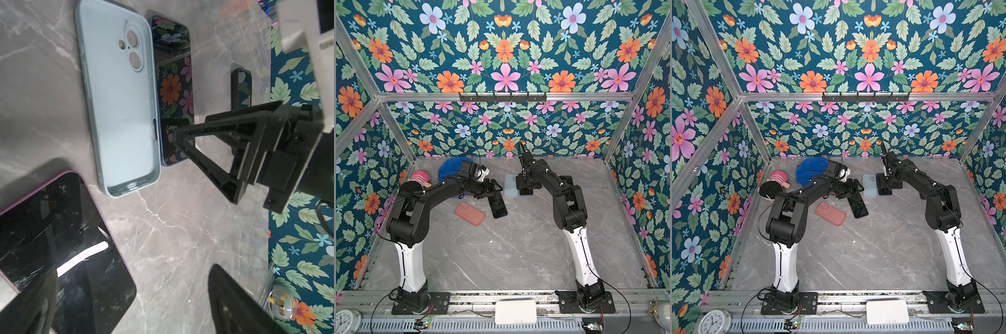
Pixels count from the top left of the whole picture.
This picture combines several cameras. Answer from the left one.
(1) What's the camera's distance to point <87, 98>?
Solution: 142 mm
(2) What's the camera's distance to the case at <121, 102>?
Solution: 171 mm
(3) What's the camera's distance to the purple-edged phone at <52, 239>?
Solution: 117 mm
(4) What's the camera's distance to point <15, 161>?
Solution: 105 mm
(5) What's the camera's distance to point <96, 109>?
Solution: 151 mm
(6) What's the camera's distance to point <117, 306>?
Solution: 170 mm
